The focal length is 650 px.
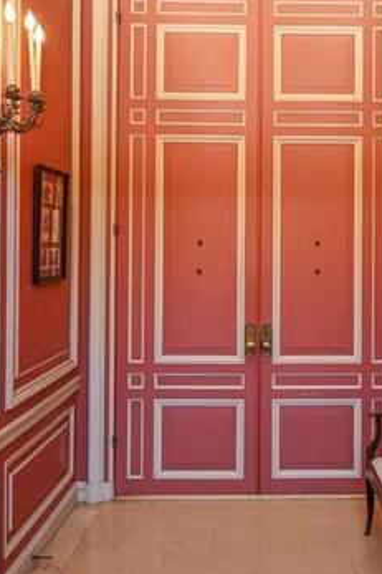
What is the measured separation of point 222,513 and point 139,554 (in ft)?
2.09

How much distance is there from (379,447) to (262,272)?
1326 mm

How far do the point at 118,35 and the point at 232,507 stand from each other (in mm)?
2959

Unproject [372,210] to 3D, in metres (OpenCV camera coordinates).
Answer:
(1.14, -0.48, 3.91)

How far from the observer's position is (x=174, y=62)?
400cm

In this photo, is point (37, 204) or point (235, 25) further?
point (235, 25)

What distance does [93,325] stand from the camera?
161 inches

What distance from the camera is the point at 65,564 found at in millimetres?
3361

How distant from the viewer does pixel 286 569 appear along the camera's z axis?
3190 millimetres

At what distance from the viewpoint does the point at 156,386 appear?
4.12 meters

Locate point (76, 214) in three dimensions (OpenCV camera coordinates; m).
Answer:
(-0.68, -0.45, 4.02)

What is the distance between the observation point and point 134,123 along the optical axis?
13.2 feet

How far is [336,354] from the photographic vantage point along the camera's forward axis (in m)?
4.00

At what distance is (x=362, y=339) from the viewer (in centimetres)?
398

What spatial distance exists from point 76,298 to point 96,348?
0.33 metres

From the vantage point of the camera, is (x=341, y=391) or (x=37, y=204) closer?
(x=37, y=204)

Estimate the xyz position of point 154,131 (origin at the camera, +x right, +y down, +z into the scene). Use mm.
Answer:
(-220, -972, 4024)

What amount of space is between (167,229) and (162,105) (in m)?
0.77

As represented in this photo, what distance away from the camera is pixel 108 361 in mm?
4114

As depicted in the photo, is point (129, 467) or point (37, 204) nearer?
point (37, 204)

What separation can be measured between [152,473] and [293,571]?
4.04 ft
